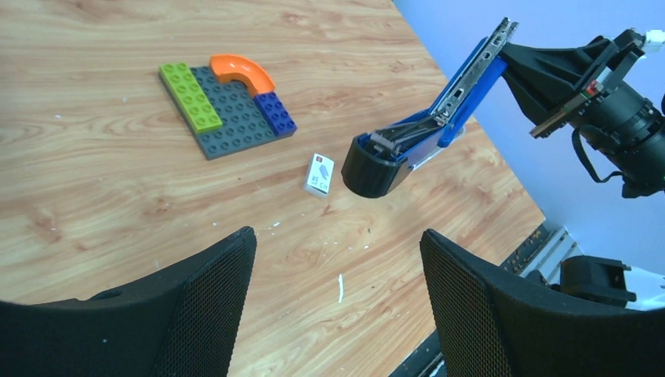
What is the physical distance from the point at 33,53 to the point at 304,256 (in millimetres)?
356

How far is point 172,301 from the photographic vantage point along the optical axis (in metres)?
0.08

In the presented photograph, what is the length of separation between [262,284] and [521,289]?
1.021 feet

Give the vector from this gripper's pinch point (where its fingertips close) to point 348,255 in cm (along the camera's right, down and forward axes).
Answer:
(1.3, 6.2, 27.9)

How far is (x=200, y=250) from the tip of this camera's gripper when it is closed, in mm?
240

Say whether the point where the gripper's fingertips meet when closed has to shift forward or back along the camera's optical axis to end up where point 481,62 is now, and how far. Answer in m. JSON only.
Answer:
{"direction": "forward", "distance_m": 0.149}

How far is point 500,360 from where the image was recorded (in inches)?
2.98

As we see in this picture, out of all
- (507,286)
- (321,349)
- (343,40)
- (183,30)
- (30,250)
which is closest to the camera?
(507,286)

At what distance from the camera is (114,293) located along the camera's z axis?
0.250 feet

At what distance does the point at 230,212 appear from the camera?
376mm

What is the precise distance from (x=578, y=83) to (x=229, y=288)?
34.1cm

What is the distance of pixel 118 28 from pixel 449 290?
0.49 meters

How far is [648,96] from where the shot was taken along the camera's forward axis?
0.59 metres

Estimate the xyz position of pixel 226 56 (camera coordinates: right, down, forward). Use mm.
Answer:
(-147, -177, 442)

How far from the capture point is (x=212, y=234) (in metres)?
0.35

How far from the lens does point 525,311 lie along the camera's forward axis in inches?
2.60

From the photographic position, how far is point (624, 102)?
1.010 ft

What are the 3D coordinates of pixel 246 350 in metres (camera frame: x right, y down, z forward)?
(-0.087, 0.150, 0.319)

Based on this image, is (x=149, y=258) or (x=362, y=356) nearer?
(x=149, y=258)

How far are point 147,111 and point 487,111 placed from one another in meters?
0.71

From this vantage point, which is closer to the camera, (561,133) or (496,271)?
(496,271)

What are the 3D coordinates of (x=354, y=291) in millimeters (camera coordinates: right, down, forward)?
(19, 120, 408)

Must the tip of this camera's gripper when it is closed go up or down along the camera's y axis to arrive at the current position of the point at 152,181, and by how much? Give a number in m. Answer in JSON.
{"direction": "up", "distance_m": 0.029}

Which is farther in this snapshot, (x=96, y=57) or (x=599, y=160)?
(x=599, y=160)

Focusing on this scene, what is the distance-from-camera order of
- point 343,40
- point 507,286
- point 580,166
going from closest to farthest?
1. point 507,286
2. point 343,40
3. point 580,166

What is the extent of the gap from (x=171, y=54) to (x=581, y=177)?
786 millimetres

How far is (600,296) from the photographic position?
420mm
